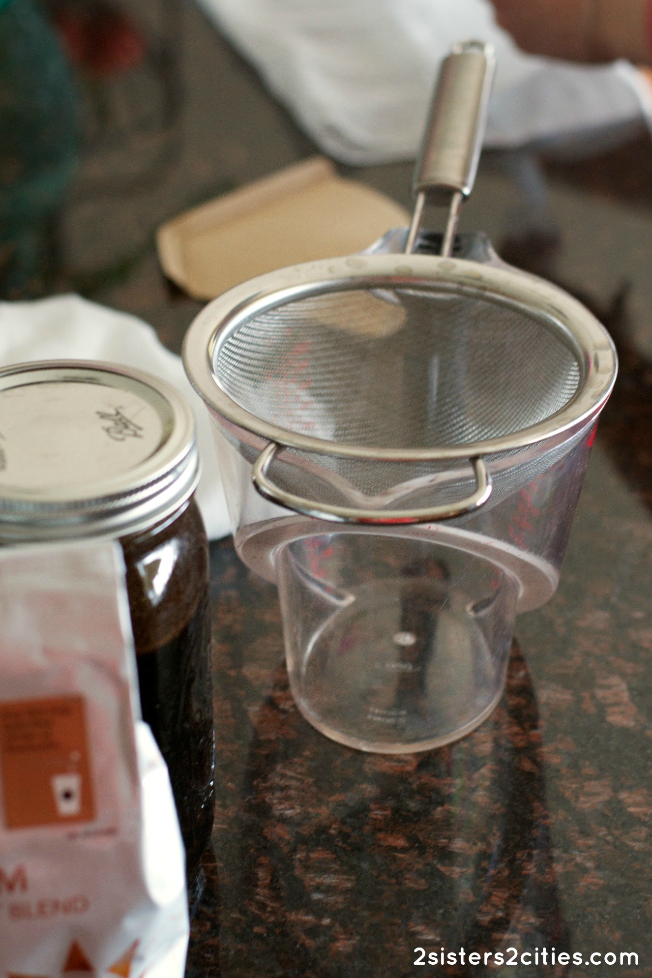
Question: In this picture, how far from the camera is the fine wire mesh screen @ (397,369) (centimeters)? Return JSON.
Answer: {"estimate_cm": 62}

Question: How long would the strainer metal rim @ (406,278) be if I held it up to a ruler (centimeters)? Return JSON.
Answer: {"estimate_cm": 16}

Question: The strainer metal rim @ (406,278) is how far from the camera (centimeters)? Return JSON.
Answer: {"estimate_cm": 58}

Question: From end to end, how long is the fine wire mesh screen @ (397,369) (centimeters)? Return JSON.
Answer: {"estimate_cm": 15}

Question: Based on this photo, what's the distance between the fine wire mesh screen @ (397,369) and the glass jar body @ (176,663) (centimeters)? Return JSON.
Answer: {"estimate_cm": 22}

